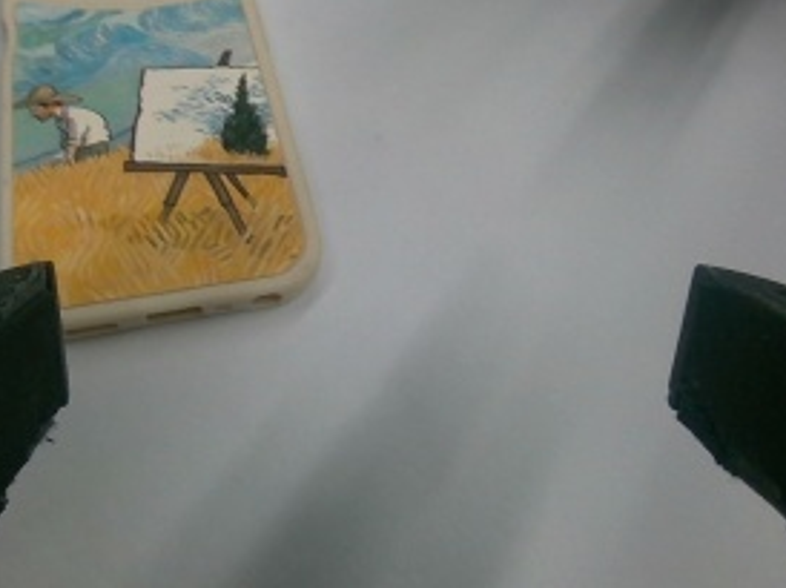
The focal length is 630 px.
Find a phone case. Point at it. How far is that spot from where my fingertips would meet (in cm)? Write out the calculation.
Where the fingertips would meet: pixel (365, 285), depth ≈ 11.4 cm
Phone case: pixel (153, 190), depth ≈ 16.5 cm
Ahead = object depth - fingertip depth = 16.5 - 11.4 = 5.1 cm
Right of the fingertips ≈ -5.2 cm
Down from the fingertips ≈ -2.2 cm
Total distance = √(ahead² + right² + down²) = √(5.1² + (-5.2)² + (-2.2)²) = 7.6 cm
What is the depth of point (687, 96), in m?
0.23
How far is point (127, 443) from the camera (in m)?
0.14
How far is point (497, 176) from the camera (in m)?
0.20
